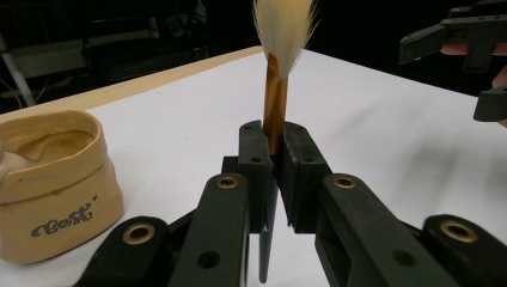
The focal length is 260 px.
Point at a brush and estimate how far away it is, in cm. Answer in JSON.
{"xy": [283, 17], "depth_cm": 8.0}
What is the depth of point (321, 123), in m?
0.350
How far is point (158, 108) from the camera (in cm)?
35.5
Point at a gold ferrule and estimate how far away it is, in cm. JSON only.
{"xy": [275, 101], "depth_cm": 9.4}
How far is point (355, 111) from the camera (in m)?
0.385
